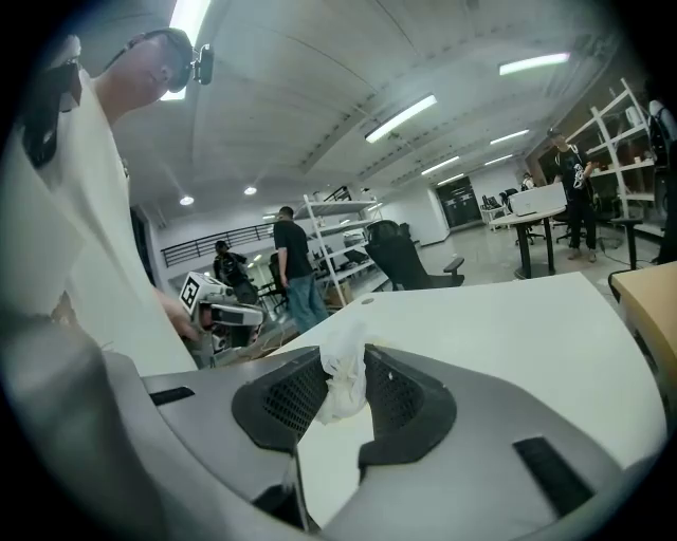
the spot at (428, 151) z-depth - 344cm
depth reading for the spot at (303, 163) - 270cm
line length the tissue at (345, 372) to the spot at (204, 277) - 36cm
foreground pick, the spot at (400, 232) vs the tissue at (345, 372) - the tissue at (345, 372)
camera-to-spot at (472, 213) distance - 480cm
